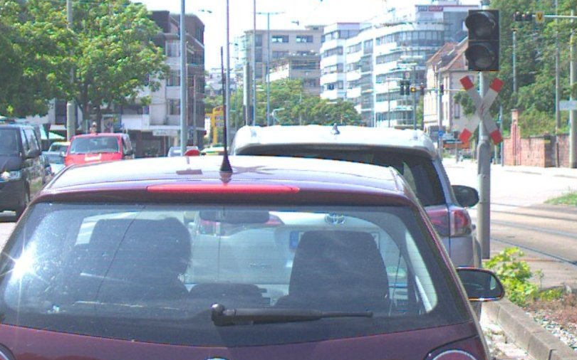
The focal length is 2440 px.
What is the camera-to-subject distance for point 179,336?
6380 mm

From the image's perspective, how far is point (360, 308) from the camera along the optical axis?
665 centimetres

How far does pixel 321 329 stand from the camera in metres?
6.31

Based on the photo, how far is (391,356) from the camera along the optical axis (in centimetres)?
630

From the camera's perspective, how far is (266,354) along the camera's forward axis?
248 inches

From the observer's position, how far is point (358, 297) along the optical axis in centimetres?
669

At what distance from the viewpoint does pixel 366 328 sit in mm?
7432
